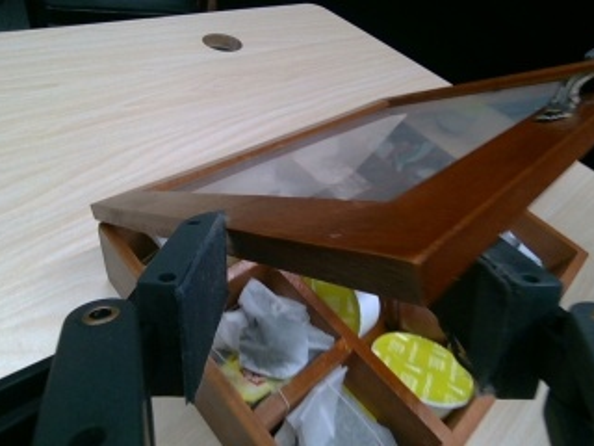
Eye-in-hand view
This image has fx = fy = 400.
the surface at (370, 313) depth estimate ... 0.22 m
the surface at (65, 370) distance from viewpoint ... 0.06 m
the surface at (64, 112) → the surface at (65, 370) length ... 0.35 m
the surface at (457, 385) vs the surface at (64, 112) closest ... the surface at (457, 385)
the surface at (28, 168) or the surface at (132, 136) in front ... the surface at (28, 168)
the surface at (487, 354) camera depth ... 0.07 m
estimated 3D distance, the surface at (132, 136) to the surface at (370, 313) ... 0.25 m
